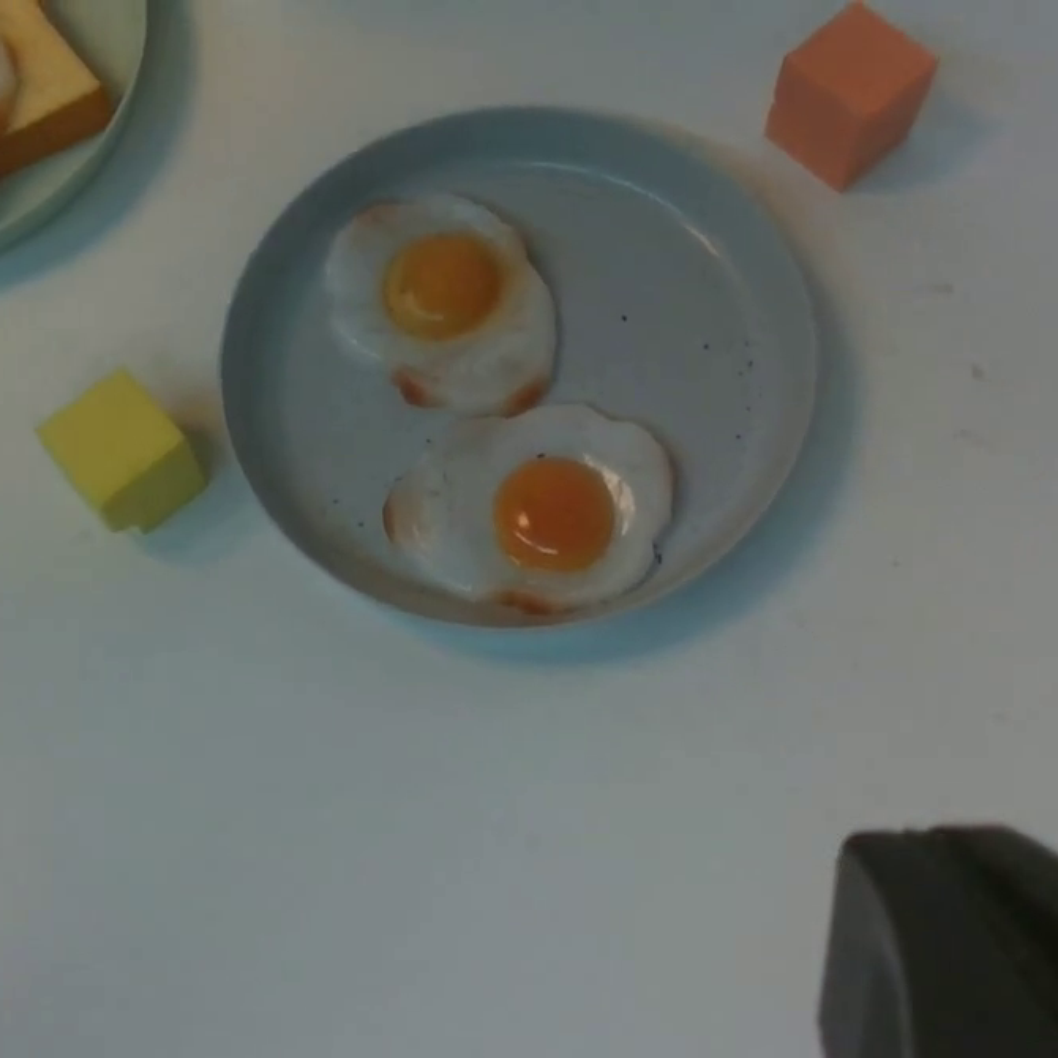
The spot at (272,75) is 0.0 centimetres above the table.
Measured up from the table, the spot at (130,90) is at 1.7 centimetres.
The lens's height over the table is 41.7 centimetres.
